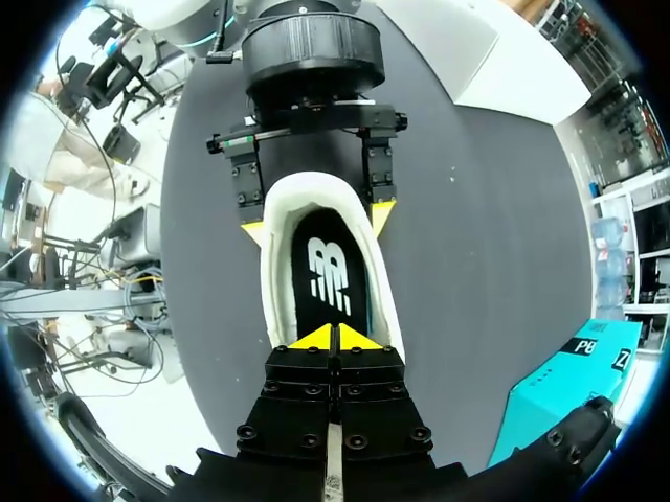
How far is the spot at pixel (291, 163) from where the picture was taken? 8.5 inches.
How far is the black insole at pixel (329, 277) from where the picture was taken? 6.4 inches.
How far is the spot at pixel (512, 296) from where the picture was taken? 7.9 inches.
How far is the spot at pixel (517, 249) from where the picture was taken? 8.2 inches.
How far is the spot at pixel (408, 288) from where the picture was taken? 8.0 inches.
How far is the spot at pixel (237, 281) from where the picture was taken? 8.0 inches.
